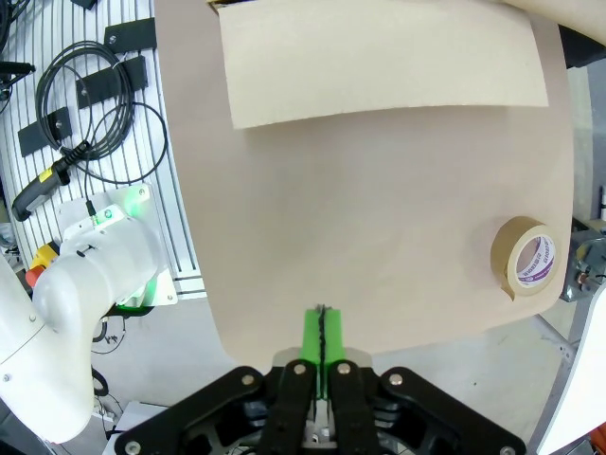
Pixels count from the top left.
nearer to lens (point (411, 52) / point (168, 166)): Point (411, 52).
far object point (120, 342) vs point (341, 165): Point (120, 342).
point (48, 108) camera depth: 506 millimetres.
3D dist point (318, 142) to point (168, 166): 302 millimetres.
